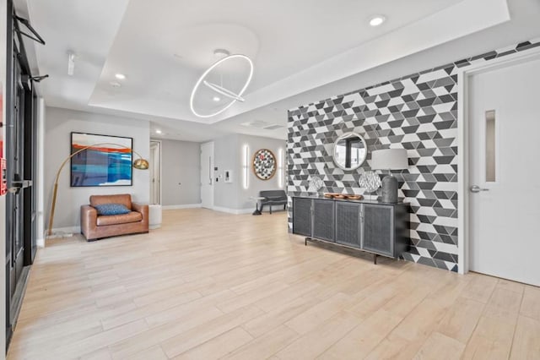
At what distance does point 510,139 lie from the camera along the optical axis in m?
2.82

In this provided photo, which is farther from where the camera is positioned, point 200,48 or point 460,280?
point 200,48

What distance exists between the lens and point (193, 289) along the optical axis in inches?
102

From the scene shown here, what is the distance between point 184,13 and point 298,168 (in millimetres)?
3082

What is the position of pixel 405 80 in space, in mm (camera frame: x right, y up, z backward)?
(1793, 1312, -3492)

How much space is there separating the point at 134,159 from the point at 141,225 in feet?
5.68

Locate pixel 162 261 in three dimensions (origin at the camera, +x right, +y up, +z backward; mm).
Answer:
(-1397, -1057, -3426)

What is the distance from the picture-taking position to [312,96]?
171 inches

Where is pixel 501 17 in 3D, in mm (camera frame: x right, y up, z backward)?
(2041, 1431, -2324)

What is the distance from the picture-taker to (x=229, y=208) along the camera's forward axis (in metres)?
8.20

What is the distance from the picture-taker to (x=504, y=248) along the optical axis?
2.86m

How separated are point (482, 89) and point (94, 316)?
4.45 metres

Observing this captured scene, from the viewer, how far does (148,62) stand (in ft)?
12.6

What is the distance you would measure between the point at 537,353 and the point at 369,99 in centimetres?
319

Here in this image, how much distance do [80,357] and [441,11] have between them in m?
4.13

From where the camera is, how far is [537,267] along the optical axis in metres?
2.66

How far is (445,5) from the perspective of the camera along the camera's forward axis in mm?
2570

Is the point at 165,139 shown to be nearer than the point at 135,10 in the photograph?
No

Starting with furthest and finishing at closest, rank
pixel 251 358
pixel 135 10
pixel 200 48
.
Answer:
pixel 200 48 → pixel 135 10 → pixel 251 358

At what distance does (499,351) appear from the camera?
169 centimetres

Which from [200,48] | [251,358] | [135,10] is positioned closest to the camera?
[251,358]

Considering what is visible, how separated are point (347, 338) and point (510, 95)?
302cm

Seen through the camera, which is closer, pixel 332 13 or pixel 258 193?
pixel 332 13
